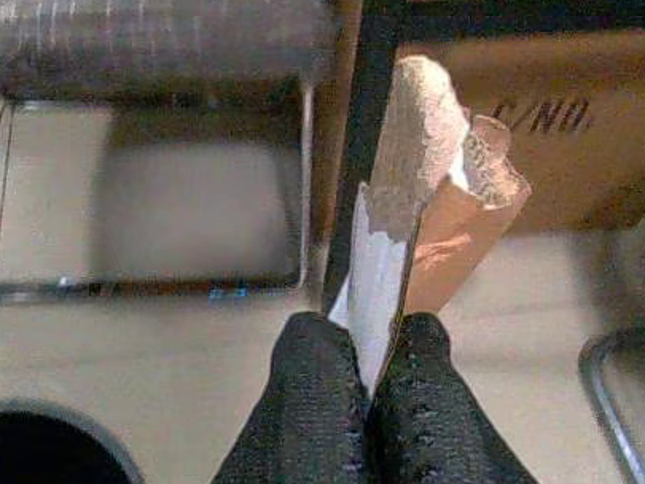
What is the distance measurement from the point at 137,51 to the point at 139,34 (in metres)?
0.01

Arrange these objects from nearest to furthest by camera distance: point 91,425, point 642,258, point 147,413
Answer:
point 91,425, point 147,413, point 642,258

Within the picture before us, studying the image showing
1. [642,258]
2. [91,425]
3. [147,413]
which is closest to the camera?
[91,425]

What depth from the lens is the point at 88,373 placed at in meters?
0.83

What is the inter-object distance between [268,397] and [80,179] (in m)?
1.02

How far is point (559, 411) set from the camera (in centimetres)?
84.4

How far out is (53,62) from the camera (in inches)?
22.53

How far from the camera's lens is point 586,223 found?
100.2 centimetres

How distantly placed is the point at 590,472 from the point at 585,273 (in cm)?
31.0

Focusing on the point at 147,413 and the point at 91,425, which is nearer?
the point at 91,425

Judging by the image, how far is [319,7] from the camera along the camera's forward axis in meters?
0.60

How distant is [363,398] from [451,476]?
0.060ft

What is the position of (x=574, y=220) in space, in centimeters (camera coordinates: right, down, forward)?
(38.7, -3.1, 98.9)

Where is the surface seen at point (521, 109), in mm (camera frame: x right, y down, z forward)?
(235, -155, 768)

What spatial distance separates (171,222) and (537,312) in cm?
56.3

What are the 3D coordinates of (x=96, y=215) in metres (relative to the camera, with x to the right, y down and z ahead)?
(-0.344, -0.039, 0.971)

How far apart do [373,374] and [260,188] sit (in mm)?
960

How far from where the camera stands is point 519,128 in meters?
0.80

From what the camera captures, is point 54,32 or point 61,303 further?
point 61,303

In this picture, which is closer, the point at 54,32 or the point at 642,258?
the point at 54,32

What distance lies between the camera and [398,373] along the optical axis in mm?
74

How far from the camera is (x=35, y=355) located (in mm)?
835

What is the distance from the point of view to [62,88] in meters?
0.60
